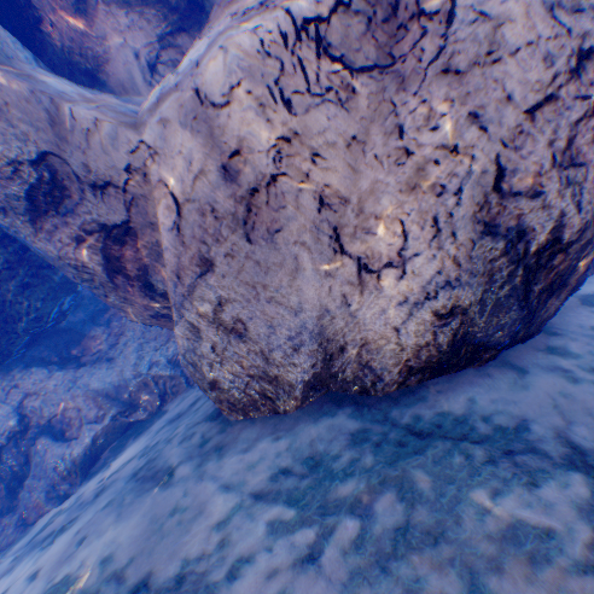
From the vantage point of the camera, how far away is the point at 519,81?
255 centimetres

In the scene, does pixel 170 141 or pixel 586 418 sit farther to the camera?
pixel 170 141

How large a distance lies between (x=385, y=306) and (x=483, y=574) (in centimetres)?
162

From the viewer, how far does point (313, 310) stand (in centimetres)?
289

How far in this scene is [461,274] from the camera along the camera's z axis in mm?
2609

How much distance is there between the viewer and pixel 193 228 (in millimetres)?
3210

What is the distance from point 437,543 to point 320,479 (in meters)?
0.78

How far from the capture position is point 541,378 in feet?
9.07

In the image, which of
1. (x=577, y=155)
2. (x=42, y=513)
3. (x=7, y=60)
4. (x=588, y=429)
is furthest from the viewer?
(x=42, y=513)

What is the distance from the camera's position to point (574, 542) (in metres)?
1.80

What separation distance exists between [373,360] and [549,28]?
2.49 m

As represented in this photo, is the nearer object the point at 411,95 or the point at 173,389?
the point at 411,95

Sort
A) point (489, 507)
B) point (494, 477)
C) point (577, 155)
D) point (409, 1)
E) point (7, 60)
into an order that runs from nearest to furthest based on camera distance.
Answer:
1. point (489, 507)
2. point (494, 477)
3. point (577, 155)
4. point (409, 1)
5. point (7, 60)

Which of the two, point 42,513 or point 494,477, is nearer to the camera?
point 494,477

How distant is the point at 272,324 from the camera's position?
9.84ft

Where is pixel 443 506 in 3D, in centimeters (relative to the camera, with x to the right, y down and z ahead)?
(84, 119, 208)

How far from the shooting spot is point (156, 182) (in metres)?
3.37

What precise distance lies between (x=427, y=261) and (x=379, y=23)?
180 centimetres

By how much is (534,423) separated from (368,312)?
4.33 feet

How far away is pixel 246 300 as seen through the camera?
3066 mm

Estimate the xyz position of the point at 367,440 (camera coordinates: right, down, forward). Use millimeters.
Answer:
(491, 991, 2580)

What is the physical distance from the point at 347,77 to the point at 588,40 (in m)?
1.61

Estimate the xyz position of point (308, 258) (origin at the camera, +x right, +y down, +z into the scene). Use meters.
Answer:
(0.09, -0.27, 2.87)
